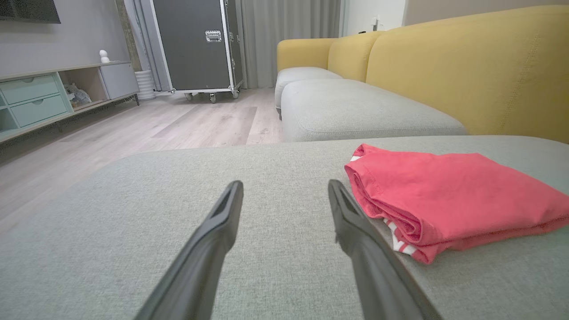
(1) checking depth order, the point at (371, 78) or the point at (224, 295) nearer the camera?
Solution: point at (224, 295)
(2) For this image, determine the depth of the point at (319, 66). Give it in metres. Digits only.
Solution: 2.61
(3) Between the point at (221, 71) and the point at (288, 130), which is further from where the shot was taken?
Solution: point at (221, 71)
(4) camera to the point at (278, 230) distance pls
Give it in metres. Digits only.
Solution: 0.23
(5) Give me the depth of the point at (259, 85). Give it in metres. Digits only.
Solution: 3.52
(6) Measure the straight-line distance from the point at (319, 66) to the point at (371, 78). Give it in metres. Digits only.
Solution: 1.31
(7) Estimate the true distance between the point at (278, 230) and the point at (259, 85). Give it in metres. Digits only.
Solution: 3.61
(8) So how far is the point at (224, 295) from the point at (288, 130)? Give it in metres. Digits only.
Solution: 0.74
